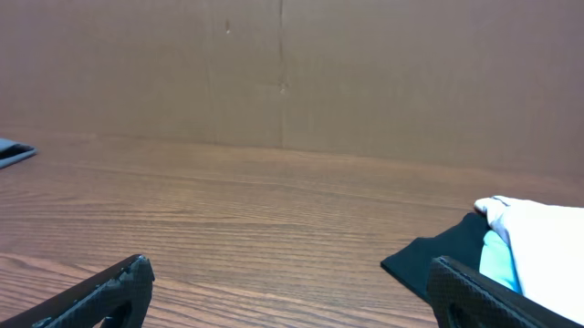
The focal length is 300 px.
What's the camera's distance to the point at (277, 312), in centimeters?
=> 28.9 centimeters
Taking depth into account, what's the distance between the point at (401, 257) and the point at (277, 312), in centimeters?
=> 16.4 centimeters
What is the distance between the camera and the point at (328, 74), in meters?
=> 0.558 meters
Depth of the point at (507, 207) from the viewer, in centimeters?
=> 39.5 centimeters
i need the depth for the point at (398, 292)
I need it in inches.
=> 12.3 inches
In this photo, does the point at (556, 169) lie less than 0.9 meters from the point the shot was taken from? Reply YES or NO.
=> YES
